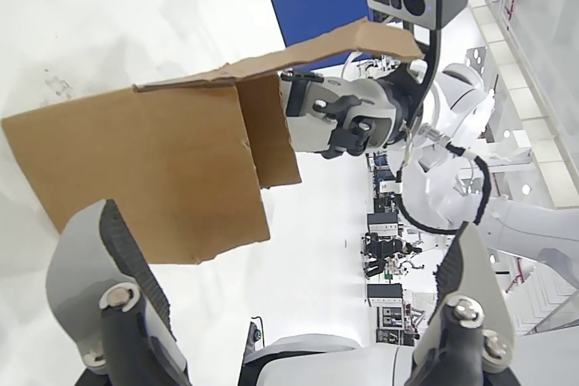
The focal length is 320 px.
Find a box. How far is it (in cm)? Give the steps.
Position in the image: (186, 154)
Edge pixels: (206, 72), (253, 242)
Size in pixels = √((253 - 206)² + (242 - 72)²) = 176 px
Physical size ≈ 8.4 cm
Distance from the camera = focal length × physical size / size in pixels = 320 × 8.4 / 176 = 15.3 cm
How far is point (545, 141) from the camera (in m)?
5.76
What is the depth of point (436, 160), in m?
0.30
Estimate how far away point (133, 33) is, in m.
0.22
